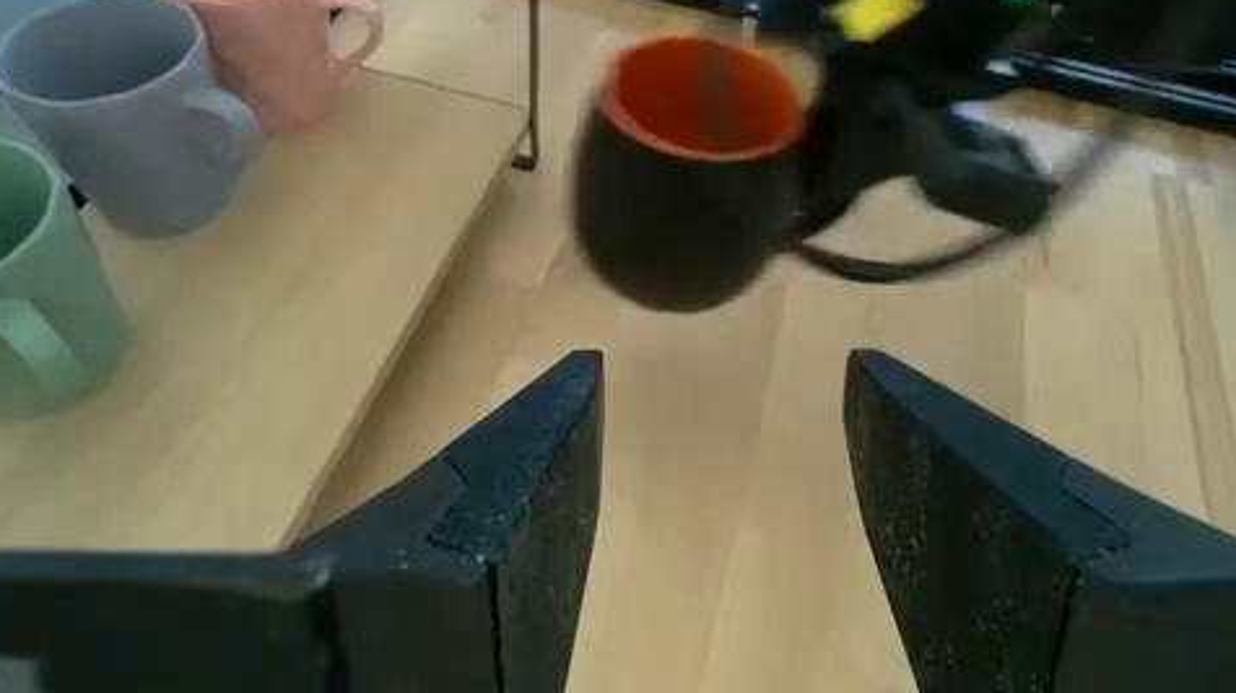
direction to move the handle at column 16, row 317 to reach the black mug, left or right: right
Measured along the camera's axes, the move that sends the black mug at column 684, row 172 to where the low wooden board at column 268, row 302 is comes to 207 millimetres left, 59 millimetres down and 97 millimetres forward.
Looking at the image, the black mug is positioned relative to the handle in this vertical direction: up.
